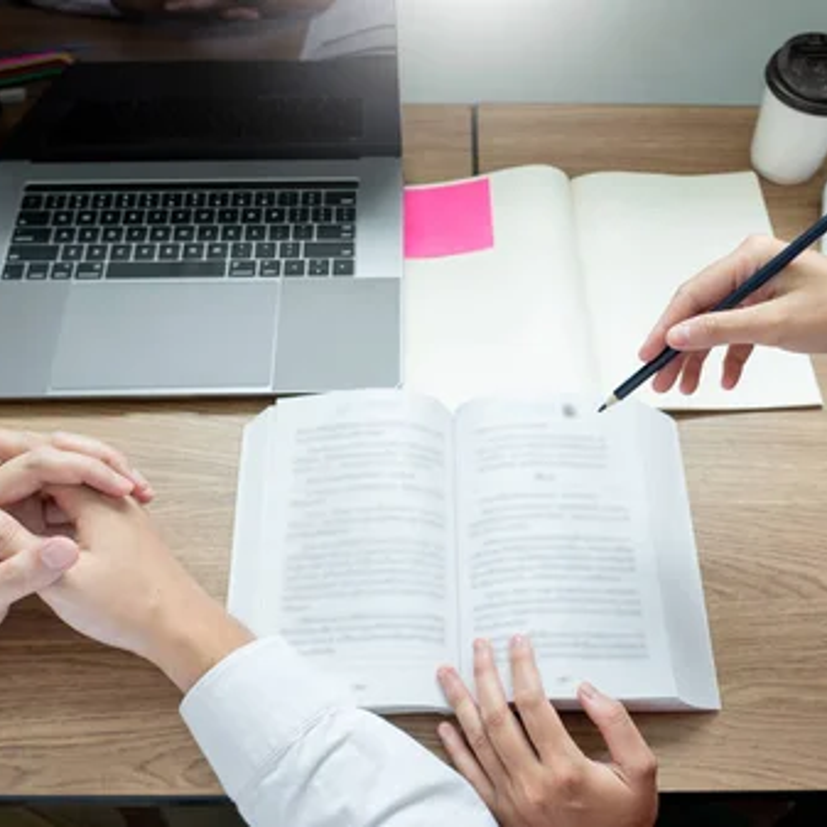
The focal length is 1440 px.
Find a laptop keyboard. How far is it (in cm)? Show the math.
Location: (182, 231)
Edge pixels: (13, 239), (354, 226)
Size in pixels = √((354 − 13)² + (239 − 226)²) = 341 px
Real size ≈ 26.1 cm
Depth = focal length × real size ÷ size in pixels = 1440 × 26.1 ÷ 341 = 110.2 cm
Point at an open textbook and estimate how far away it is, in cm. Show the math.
Location: (474, 543)
Edge pixels: (239, 509), (700, 582)
Size in pixels = √((700 − 239)² + (582 − 509)²) = 467 px
Real size ≈ 30.8 cm
Depth = focal length × real size ÷ size in pixels = 1440 × 30.8 ÷ 467 = 95.0 cm
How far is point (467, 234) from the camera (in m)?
1.129
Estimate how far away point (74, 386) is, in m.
1.017
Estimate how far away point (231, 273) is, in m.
1.078
